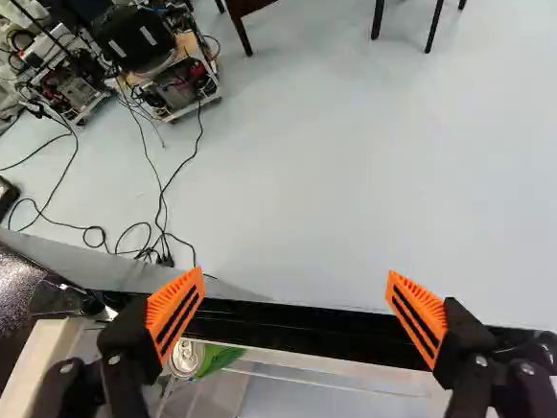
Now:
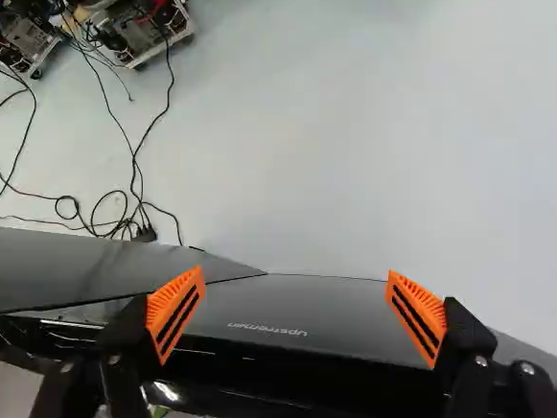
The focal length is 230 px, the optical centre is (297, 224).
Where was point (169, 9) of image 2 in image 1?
[203, 77]
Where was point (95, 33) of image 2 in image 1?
[139, 92]
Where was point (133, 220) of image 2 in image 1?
[154, 249]
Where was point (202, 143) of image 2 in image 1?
[223, 183]
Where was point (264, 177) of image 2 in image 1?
[275, 213]
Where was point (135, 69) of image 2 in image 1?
[170, 122]
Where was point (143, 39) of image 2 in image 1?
[180, 100]
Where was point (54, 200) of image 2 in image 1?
[82, 230]
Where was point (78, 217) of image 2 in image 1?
[103, 245]
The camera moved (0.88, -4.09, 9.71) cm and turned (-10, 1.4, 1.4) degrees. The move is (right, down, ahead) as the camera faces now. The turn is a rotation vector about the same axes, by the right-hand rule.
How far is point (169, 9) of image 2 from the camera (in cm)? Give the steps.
In image 1: (203, 77)
Lens distortion: too large to triangulate
Depth by eye: about 110.1 cm
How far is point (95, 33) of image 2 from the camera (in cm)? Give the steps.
In image 1: (139, 92)
Lens distortion: too large to triangulate
Depth by eye: about 121.5 cm
